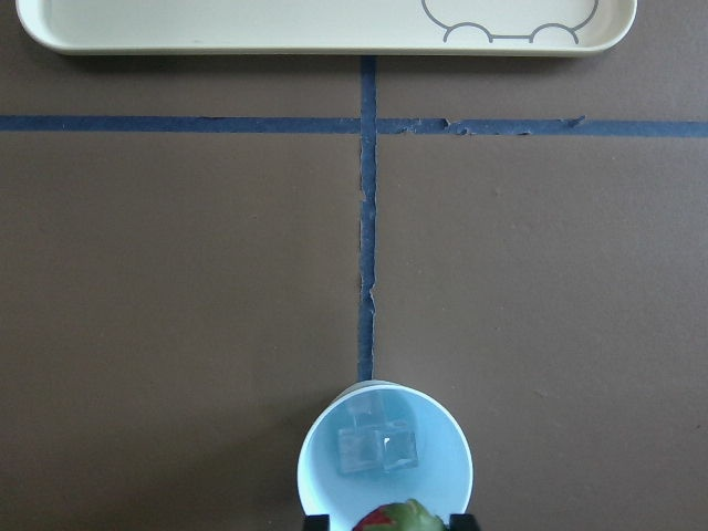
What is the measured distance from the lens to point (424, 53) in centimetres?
31.6

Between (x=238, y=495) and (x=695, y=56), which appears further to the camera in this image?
(x=695, y=56)

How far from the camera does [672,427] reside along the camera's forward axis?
31.1 cm

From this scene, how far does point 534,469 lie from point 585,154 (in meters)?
0.20

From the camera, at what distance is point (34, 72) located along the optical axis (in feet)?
1.04

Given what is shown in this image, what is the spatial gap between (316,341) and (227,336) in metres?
0.05

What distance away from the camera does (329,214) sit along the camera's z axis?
0.32 meters

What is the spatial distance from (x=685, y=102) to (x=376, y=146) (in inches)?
7.78

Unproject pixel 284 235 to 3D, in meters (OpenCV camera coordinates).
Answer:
(-0.043, -0.020, 0.314)

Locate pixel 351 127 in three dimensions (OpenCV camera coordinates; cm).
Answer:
(-0.2, -8.7, 31.9)

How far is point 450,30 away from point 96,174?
0.24m

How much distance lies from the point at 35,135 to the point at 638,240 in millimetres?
377

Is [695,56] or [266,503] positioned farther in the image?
[695,56]

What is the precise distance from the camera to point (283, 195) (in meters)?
0.32

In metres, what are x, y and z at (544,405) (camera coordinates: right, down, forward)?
(0.115, 0.083, 0.311)

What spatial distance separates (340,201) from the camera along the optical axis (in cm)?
31.6

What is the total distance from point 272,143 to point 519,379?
8.22 inches

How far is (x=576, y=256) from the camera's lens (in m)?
0.32

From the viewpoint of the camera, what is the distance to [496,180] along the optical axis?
12.53 inches

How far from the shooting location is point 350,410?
30.0cm
